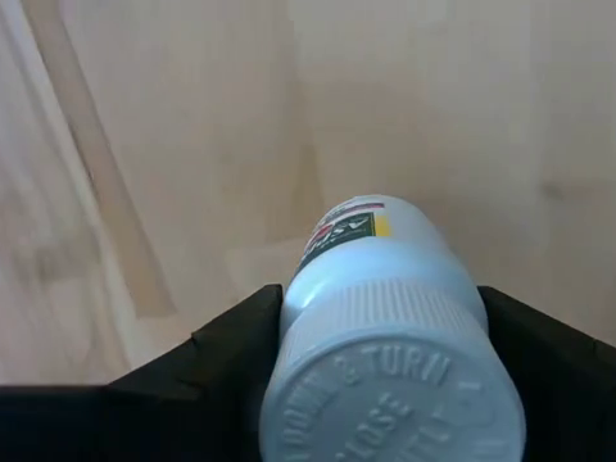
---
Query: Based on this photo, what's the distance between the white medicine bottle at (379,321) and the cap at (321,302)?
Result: 1.5 cm
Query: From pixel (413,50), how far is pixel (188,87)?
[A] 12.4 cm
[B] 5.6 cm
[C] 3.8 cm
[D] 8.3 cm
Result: D
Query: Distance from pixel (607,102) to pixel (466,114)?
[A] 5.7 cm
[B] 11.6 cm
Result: A
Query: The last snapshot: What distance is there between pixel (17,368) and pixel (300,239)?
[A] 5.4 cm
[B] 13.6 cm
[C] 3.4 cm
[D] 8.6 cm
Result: B
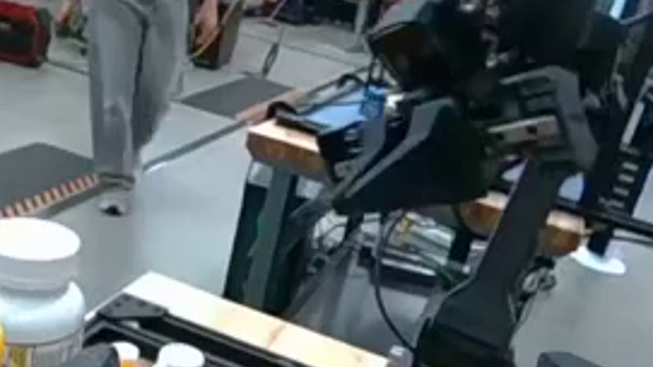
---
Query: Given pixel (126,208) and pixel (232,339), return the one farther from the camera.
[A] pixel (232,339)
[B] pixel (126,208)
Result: B
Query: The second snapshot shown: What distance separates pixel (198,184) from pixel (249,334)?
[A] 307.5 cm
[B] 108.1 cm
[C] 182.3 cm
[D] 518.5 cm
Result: A
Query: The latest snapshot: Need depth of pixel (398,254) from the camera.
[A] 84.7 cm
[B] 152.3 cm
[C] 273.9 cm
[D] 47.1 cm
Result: C
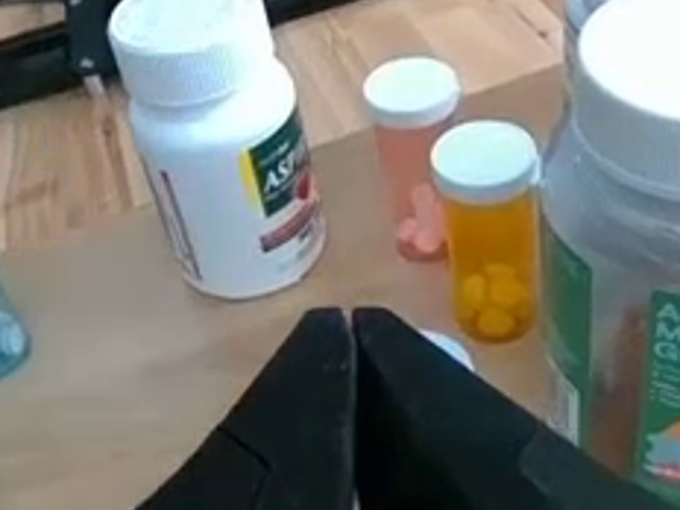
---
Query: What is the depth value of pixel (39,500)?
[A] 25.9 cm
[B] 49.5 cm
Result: A
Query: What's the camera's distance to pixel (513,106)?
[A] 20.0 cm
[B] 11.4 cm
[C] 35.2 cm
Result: C
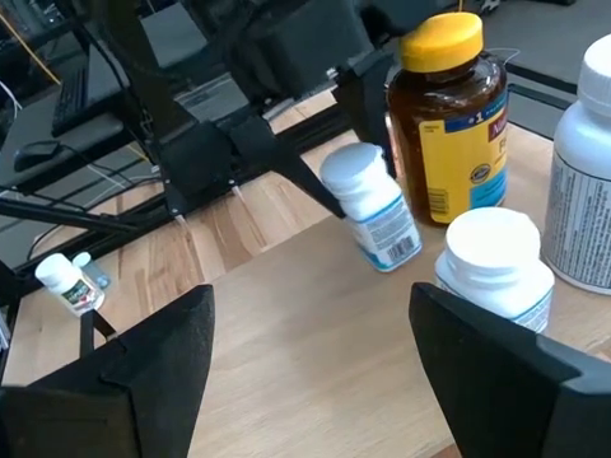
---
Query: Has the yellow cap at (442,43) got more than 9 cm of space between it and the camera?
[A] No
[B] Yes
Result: B
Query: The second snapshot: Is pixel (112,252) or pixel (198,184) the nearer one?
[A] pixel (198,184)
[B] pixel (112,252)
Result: B
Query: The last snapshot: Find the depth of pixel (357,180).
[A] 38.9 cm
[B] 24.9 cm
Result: B
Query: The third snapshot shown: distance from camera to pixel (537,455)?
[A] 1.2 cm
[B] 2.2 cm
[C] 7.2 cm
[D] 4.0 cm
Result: C
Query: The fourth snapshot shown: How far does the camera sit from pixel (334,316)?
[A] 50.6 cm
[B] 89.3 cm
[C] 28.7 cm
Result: C
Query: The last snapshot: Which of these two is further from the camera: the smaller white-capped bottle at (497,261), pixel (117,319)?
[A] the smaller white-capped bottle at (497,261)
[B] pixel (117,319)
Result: B
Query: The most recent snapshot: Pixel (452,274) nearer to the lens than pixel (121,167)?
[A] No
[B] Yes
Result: B
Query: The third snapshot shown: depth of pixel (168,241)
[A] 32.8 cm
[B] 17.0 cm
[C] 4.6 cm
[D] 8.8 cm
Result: A
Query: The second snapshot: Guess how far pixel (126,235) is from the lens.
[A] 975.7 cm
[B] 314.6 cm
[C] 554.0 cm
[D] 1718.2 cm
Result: B
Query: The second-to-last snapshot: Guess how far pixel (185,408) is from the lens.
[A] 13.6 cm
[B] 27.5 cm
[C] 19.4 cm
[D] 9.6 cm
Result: B
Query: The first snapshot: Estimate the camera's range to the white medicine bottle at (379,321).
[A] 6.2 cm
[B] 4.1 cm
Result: A
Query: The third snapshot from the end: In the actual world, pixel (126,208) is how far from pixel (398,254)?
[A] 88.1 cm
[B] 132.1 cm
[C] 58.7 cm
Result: B
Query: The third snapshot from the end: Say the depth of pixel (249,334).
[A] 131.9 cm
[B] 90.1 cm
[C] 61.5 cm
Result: B
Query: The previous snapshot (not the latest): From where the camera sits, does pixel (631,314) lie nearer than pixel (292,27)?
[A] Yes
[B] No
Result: A
